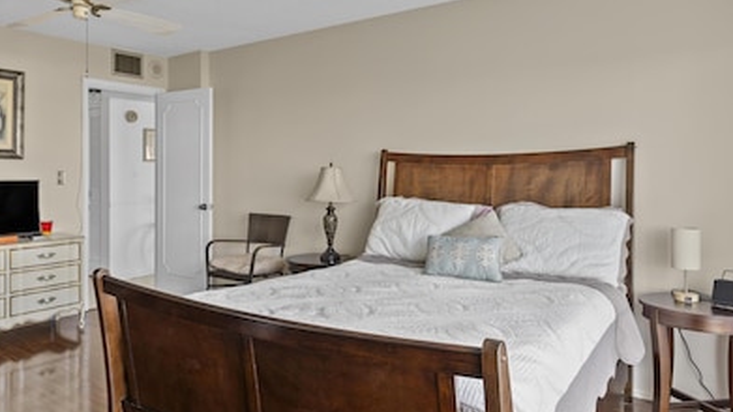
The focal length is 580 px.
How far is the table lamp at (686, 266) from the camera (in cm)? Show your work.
Edge pixels: (686, 227), (686, 304)
Real size ≈ 39.4 cm
Size in the image = 304 − 227 = 77 px
Distance = focal length × real size ÷ size in the image = 580 × 39.4 ÷ 77 = 296.8 cm
